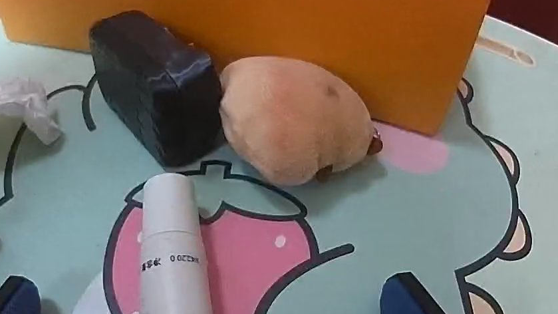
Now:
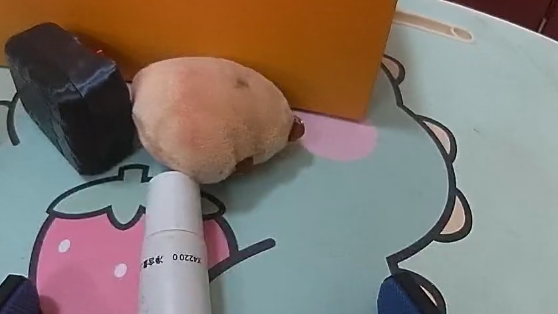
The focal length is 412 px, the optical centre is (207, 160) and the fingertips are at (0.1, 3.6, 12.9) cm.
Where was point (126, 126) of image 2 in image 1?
[213, 121]
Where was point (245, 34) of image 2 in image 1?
[333, 42]
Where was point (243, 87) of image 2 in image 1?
[332, 95]
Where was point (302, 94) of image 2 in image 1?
[381, 106]
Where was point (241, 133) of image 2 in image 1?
[327, 140]
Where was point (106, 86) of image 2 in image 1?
[201, 78]
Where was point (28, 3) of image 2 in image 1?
out of view
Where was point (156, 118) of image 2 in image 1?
[245, 115]
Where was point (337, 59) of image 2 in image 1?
[421, 75]
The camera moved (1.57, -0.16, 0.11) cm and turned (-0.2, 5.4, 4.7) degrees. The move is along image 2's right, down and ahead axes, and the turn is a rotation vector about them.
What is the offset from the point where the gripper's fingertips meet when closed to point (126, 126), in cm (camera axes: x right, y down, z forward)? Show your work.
In image 1: (213, 121)
Lens distortion: small
Without the rotation = (213, 121) rotated by (0.2, -5.4, -4.7) degrees = (171, 121)
Shift in x = 171 - 126 = 45 px
Pixels from centre = 171 - 207 = -36 px
Depth = (focal length × move right - pixels from centre × move ahead) / shift = (412 × 1.57 - (-36) × 0.11) / 45 = (646.84 - (-3.96)) / 45 = 650.8 / 45 = 14.5 cm
Right of the camera = (x - centre x) × depth / focal length = (126 - 207) × 14.5 / 412 = -2.9 cm
Down from the camera = (y - centre y) × depth / focal length = (126 - 160) × 14.5 / 412 = -1.2 cm
From the fingertips = (right, down, depth) - fingertips = (-2.9, -1.2, 14.5) - (0.1, 3.6, 12.9) = (-3.0, -4.8, 1.6) cm
Between the fingers? no
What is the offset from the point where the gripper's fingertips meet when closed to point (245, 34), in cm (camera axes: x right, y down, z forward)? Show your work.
In image 1: (333, 42)
Lens distortion: too large to triangulate
Depth ≈ 14.7 cm
Right of the camera ≈ 1.4 cm
Down from the camera ≈ -4.7 cm
From the fingertips = (right, down, depth) - fingertips = (1.4, -4.7, 14.7) - (0.1, 3.6, 12.9) = (1.3, -8.3, 1.8) cm
Between the fingers? no
